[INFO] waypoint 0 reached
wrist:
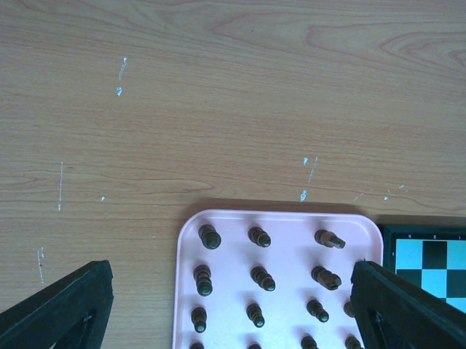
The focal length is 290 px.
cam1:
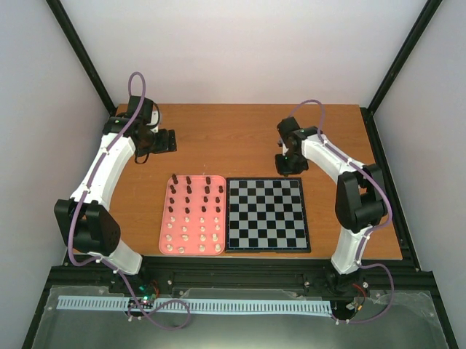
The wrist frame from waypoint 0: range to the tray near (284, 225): 30 centimeters
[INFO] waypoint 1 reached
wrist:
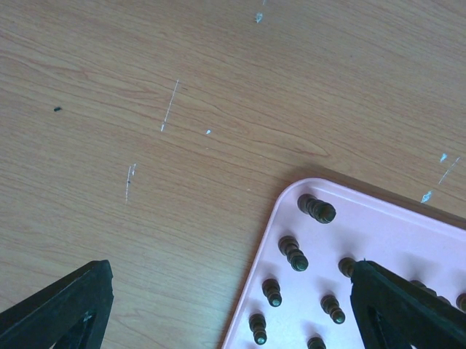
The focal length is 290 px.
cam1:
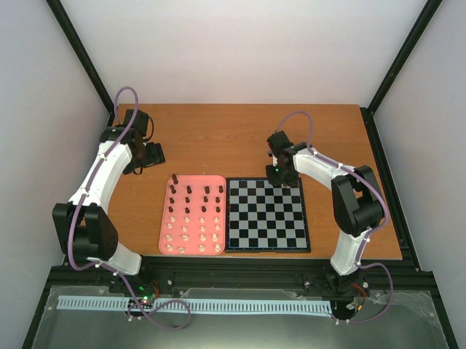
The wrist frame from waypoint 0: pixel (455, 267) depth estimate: 32 centimeters
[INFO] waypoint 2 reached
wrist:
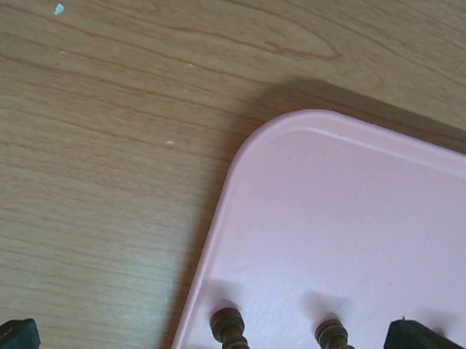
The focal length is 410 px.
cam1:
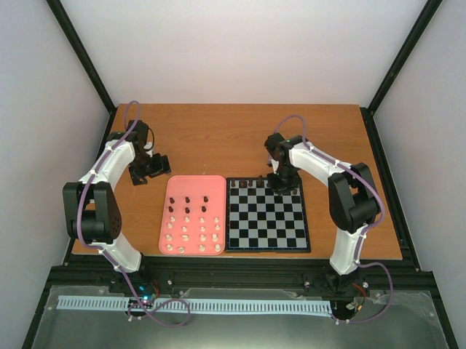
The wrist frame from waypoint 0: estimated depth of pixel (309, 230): 31 centimeters
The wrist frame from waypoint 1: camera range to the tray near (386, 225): 26 centimeters
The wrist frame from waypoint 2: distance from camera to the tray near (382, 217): 20 centimeters
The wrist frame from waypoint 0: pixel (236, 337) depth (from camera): 29 centimeters
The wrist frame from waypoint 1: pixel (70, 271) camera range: 26 centimeters
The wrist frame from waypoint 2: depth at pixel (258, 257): 19 centimeters
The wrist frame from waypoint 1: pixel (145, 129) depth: 25 centimeters
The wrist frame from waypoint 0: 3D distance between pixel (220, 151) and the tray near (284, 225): 10 centimeters
